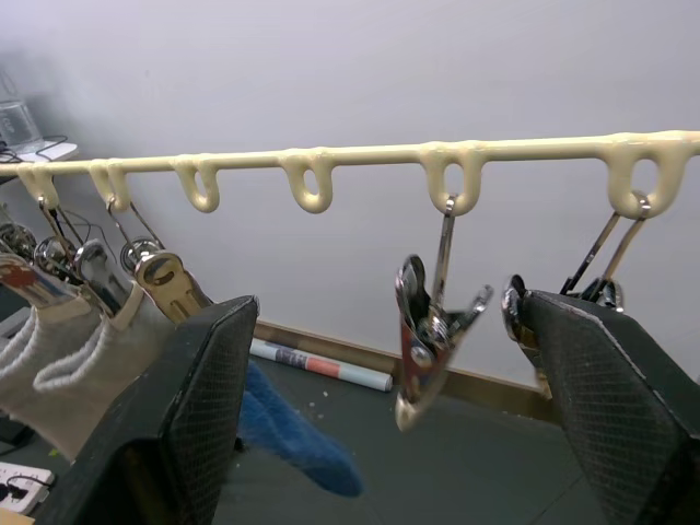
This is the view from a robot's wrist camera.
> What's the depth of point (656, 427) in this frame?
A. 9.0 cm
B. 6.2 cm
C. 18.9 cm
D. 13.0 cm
B
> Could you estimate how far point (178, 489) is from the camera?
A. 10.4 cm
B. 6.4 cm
B
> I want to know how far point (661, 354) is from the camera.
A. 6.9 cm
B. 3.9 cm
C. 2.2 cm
A
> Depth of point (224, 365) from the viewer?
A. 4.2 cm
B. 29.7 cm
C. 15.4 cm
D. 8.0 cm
D
